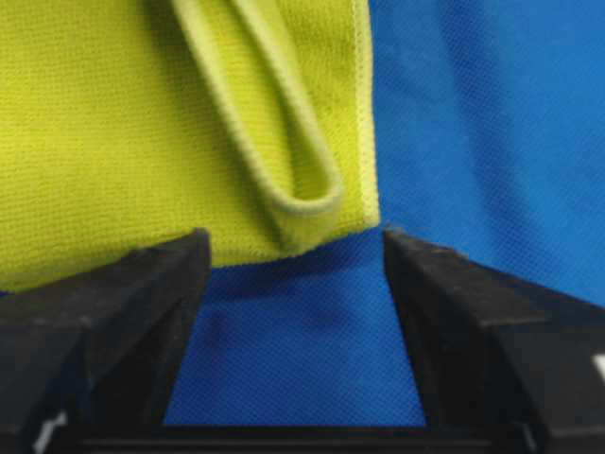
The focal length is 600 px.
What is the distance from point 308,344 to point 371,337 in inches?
0.76

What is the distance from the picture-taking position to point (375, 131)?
0.20 m

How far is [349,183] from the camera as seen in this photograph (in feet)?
0.53

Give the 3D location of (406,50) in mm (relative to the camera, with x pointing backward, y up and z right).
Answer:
(-203, 58, 39)

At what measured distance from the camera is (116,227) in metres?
0.16

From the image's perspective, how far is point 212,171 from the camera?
155 millimetres

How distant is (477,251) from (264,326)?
2.79 inches

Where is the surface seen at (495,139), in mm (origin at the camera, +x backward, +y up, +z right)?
(-195, 27, 66)

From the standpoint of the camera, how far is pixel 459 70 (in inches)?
7.89

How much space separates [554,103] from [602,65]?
0.02 m

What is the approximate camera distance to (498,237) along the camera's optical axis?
0.619 feet

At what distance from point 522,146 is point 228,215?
0.331ft

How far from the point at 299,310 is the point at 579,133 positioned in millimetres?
107

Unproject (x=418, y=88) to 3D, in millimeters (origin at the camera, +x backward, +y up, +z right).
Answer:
(-200, 45, 42)

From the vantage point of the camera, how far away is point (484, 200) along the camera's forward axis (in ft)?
0.63

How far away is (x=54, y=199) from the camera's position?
0.14 m

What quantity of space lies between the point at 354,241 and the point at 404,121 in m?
0.04

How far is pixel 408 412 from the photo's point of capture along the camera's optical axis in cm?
17.9
